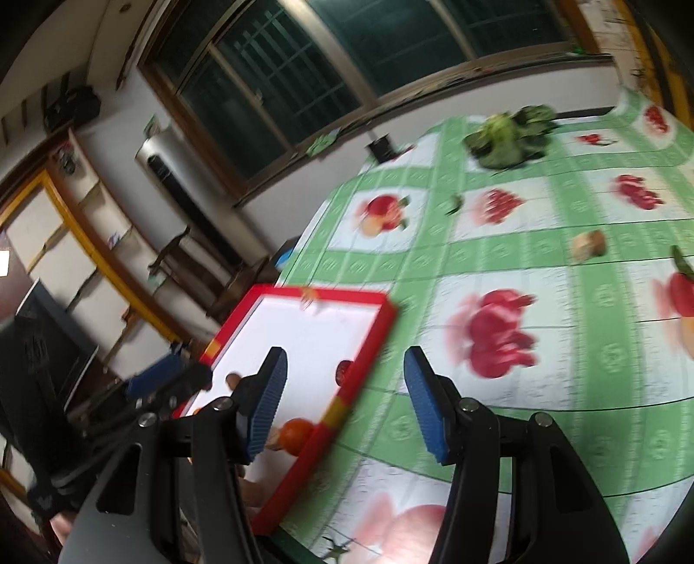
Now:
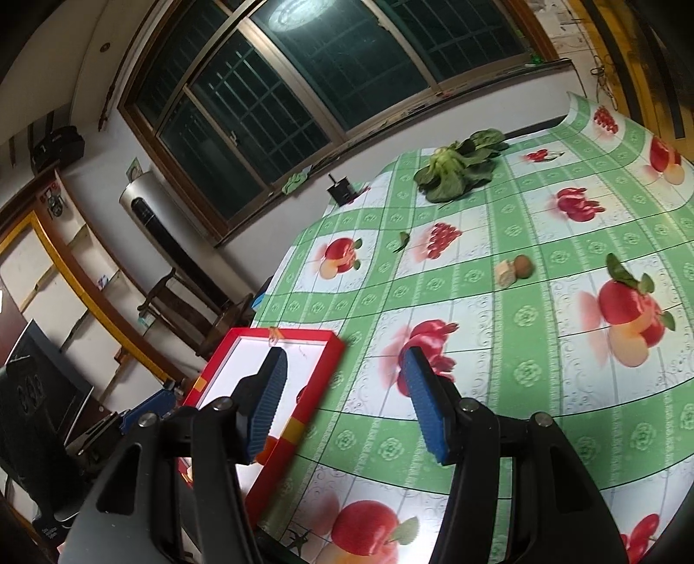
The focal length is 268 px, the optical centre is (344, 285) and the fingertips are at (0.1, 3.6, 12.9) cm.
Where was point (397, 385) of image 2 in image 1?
[470, 363]
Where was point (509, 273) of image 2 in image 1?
[588, 247]
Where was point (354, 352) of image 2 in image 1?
[408, 320]
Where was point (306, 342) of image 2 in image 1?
[346, 304]
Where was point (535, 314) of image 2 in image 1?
[614, 295]
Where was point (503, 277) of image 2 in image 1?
[582, 250]
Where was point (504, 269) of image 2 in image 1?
[583, 242]
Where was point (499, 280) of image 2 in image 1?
[575, 254]
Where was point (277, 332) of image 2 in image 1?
[311, 292]
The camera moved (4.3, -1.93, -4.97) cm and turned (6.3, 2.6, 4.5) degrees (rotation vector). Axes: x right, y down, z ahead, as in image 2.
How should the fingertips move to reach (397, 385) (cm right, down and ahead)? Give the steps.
In image 1: (470, 363)
Lens distortion: too large to triangulate
Depth ≈ 22.9 cm
Right of the camera ≈ 4.9 cm
Down from the camera ≈ 9.1 cm
Offset = (right, down, depth) - fingertips = (4.9, 9.1, 22.9) - (0.1, 3.6, 12.9) = (4.8, 5.5, 10.0) cm
Between the fingers? no
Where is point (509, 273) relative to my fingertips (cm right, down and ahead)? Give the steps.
In image 1: (588, 247)
Lens distortion: too large to triangulate
Depth ≈ 21.7 cm
Right of the camera ≈ 15.5 cm
Down from the camera ≈ -1.1 cm
Offset = (right, down, depth) - fingertips = (15.5, -1.1, 21.7) - (0.1, 3.6, 12.9) = (15.4, -4.7, 8.8) cm
Between the fingers? no
